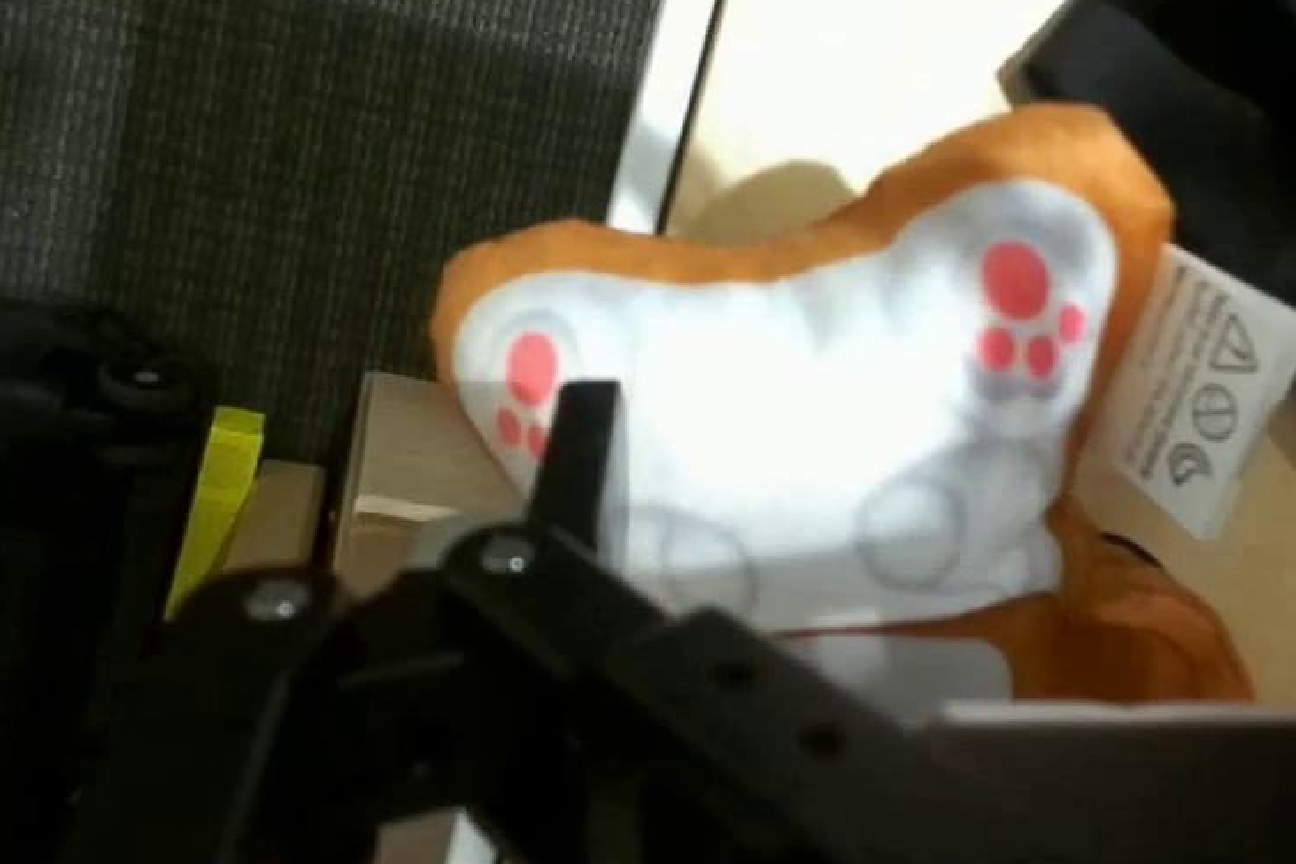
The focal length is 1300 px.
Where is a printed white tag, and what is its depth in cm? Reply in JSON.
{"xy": [1201, 383], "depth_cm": 16.8}
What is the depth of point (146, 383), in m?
0.702
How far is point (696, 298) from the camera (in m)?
0.171
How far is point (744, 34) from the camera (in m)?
0.212
